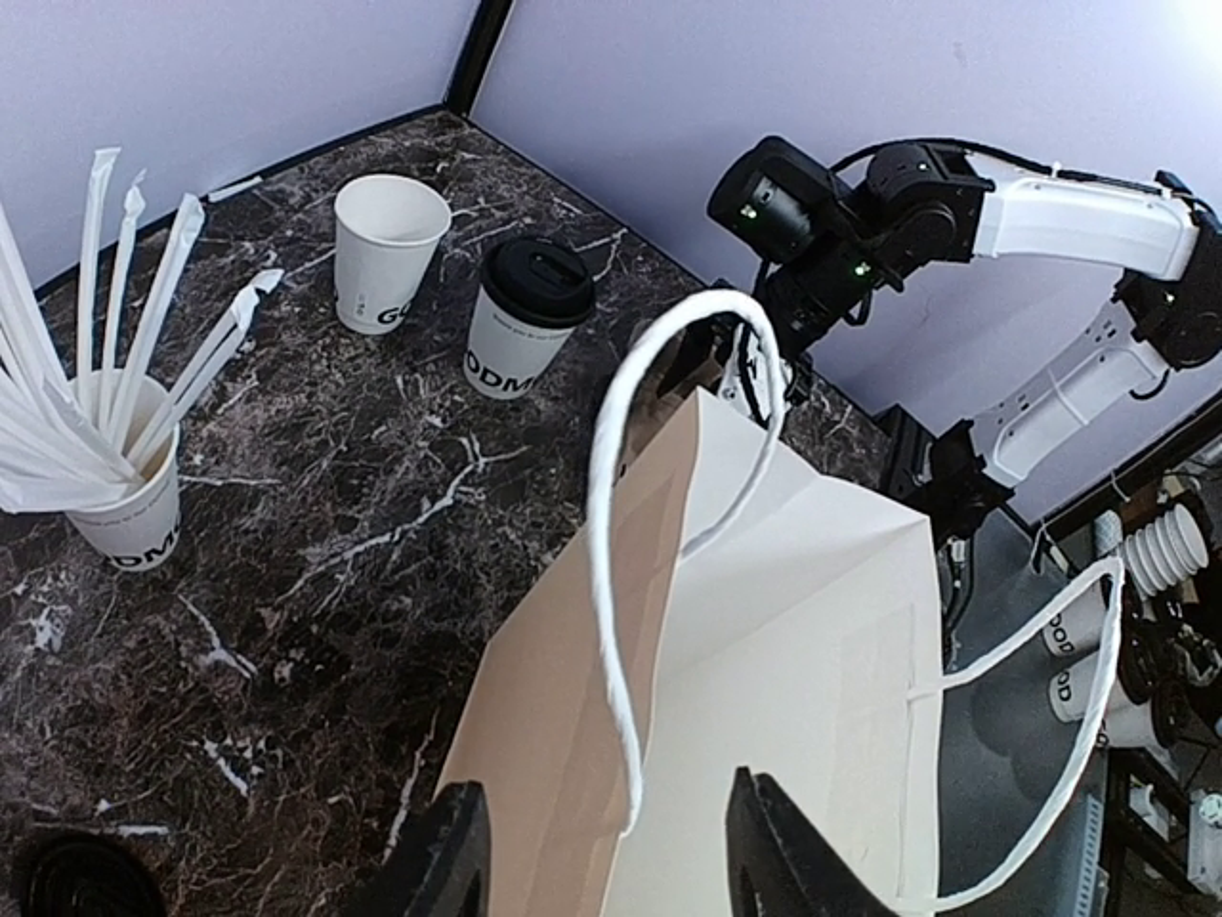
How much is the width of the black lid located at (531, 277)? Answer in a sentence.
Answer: Side to side, the width of the black lid located at (531, 277) is about 8 cm.
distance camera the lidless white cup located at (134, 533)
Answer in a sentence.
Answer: The z-distance from the camera to the lidless white cup located at (134, 533) is 29 cm.
